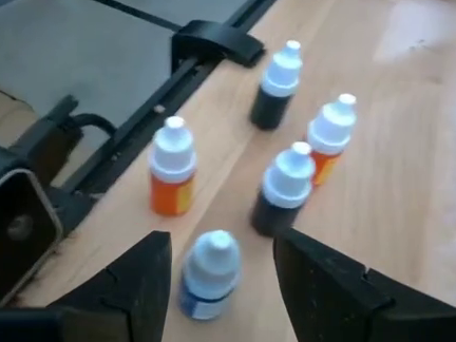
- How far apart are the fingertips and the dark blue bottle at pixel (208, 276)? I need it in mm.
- 14 millimetres
